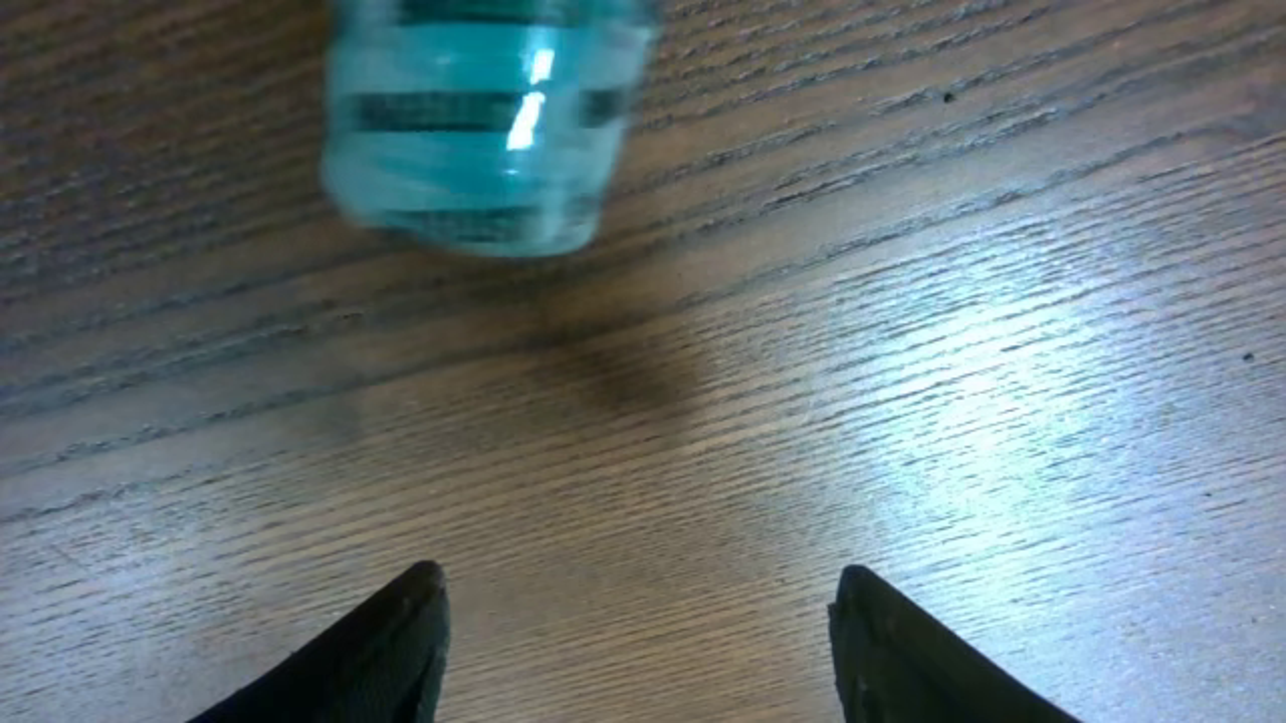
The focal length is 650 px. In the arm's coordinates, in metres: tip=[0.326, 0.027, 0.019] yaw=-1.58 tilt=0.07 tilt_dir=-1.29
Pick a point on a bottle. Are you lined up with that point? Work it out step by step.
Bottle: at (479, 87)
Where the gripper would land: (626, 486)
Gap right in the picture ≈ -0.018 m
Gap up in the picture ≈ 0.068 m
Picture right, in the arm's axes = (cos(yaw), sin(yaw)) = (cos(-1.58), sin(-1.58)) = (-0.009, -1.000)
Picture up, in the arm's axes = (-sin(yaw), cos(yaw)) = (1.000, -0.009)
Move = gap right × picture right + gap up × picture up = -0.018 × (-0.009, -1.000) + 0.068 × (1.000, -0.009) = (0.068, 0.017) m
Goal = tip + move = (0.326, 0.027) + (0.068, 0.017) = (0.394, 0.044) m
Length of the move = √(0.068² + 0.017²) = 0.070 m
Lined up (within 0.02 m)? 0.070 ≥ 0.02, so no
